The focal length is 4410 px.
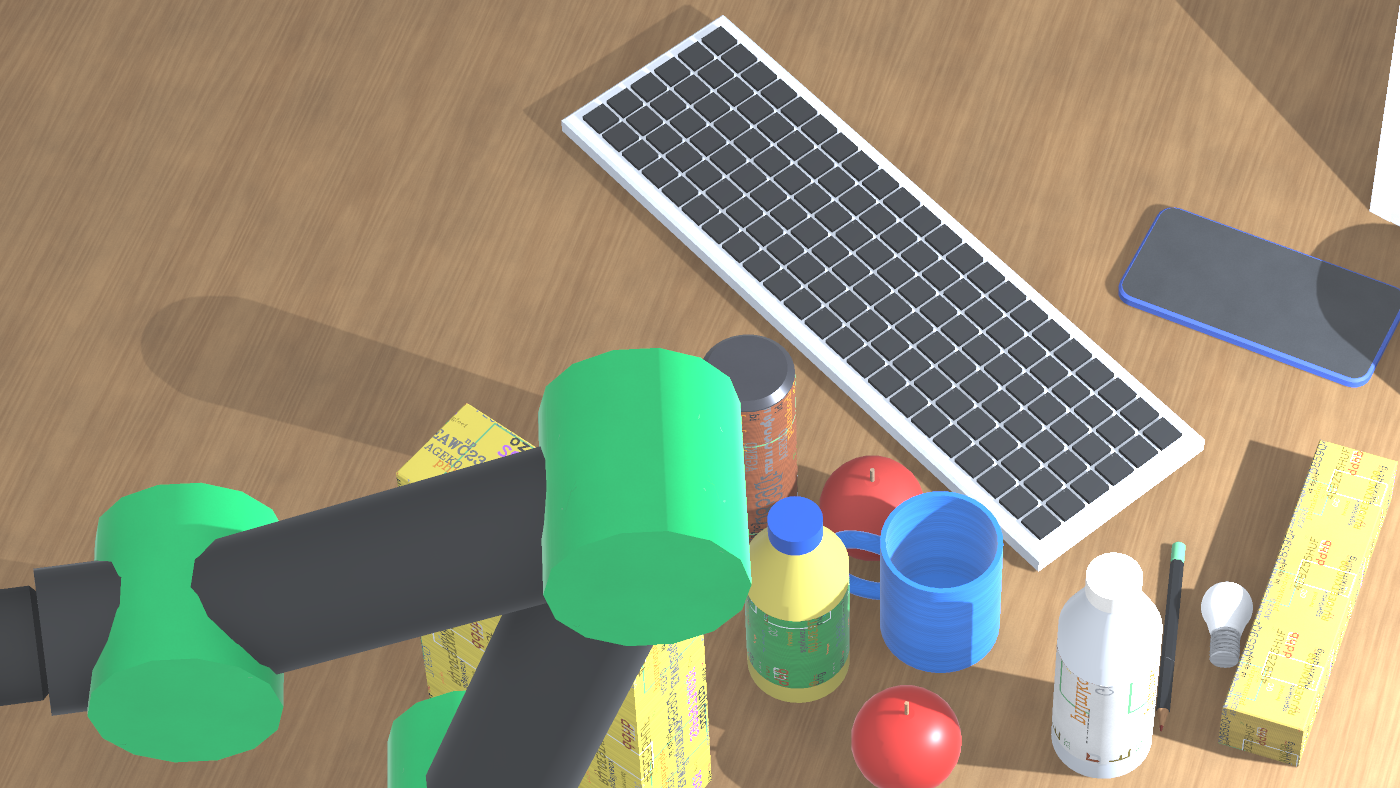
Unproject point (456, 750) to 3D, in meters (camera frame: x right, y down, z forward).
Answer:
(-0.119, 0.174, 2.147)

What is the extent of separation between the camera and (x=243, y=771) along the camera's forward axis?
2457 millimetres

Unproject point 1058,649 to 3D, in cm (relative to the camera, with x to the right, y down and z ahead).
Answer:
(19.3, 13.8, 237.4)

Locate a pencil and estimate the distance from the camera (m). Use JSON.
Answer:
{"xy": [1170, 632], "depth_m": 2.483}

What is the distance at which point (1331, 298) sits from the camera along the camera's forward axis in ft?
8.588

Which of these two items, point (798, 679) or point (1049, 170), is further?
point (1049, 170)

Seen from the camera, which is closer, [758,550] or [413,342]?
[758,550]

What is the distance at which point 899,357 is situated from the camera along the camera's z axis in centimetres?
259.1

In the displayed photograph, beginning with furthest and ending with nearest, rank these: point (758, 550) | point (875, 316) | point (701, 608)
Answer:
point (875, 316) → point (758, 550) → point (701, 608)

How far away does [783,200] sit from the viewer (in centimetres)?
266.7

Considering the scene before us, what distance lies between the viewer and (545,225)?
267.9cm

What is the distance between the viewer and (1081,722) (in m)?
2.397

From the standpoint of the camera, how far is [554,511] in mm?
1969

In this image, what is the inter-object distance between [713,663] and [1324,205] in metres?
0.491

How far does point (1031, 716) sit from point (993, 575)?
9.0cm

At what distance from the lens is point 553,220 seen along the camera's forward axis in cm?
268.1

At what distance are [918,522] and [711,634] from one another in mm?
136

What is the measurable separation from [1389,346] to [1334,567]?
0.193 metres
